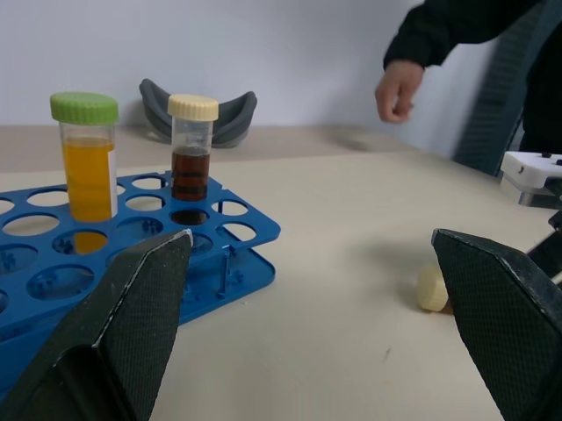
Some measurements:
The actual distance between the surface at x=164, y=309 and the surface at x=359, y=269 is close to 0.235m.
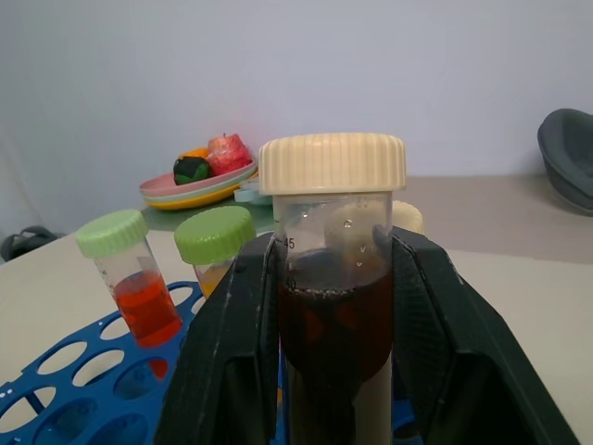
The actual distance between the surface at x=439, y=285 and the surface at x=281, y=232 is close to 0.036m.
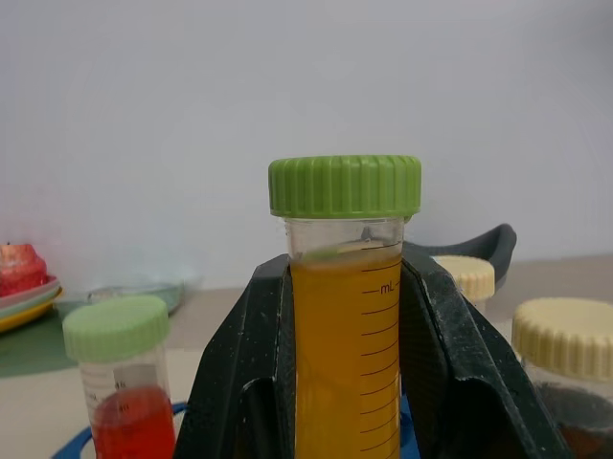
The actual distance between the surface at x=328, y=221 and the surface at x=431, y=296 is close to 0.025m.
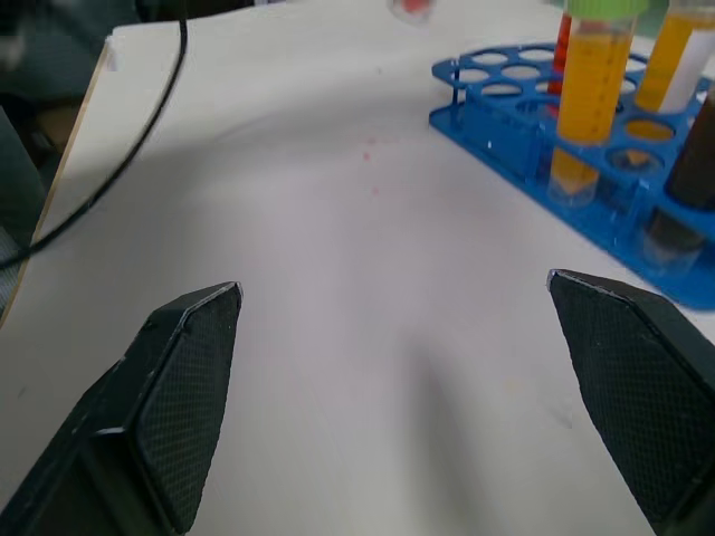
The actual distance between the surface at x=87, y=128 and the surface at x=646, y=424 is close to 0.460m.
